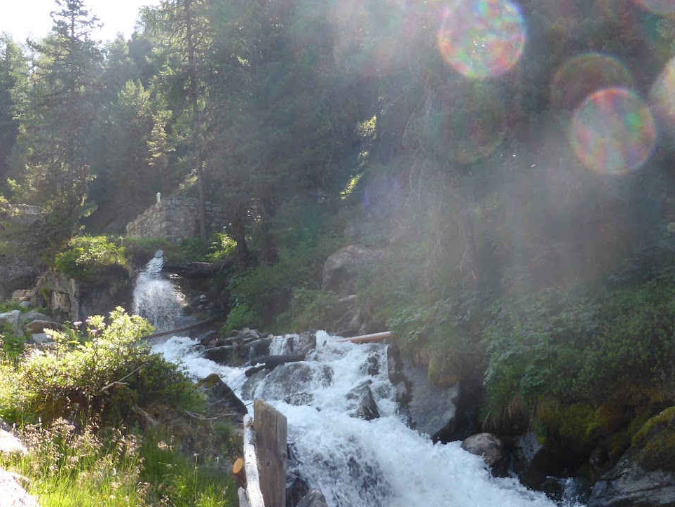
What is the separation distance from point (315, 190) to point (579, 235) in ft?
46.1

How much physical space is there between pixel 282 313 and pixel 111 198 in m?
22.9

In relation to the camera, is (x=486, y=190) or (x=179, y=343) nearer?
(x=486, y=190)

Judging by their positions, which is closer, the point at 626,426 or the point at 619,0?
the point at 626,426

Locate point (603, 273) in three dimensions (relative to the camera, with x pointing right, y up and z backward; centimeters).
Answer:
(421, -32, -990)

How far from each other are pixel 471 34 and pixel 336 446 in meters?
7.36

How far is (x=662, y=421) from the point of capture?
7.00 meters

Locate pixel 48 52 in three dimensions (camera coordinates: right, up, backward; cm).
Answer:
(-1495, 1036, -3477)

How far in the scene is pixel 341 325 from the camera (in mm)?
16786

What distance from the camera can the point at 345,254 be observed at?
1911 centimetres

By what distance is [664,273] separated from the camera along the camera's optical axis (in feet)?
30.1

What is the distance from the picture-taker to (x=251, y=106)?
23.1 meters

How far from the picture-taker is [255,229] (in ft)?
75.5

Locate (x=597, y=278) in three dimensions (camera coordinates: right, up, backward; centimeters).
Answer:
(413, -40, -995)

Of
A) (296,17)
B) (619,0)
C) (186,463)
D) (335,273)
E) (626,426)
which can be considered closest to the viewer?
(186,463)

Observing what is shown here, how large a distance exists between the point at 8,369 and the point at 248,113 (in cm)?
1627

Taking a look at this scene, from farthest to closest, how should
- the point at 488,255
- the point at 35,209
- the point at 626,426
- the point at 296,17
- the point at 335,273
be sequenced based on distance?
the point at 35,209 → the point at 296,17 → the point at 335,273 → the point at 488,255 → the point at 626,426

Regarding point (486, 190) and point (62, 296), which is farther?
point (62, 296)

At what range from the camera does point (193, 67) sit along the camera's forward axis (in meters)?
25.1

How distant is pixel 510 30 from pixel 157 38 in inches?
1290

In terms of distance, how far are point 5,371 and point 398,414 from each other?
244 inches

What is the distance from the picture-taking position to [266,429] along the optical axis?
192 inches

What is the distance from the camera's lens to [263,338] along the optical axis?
17287mm
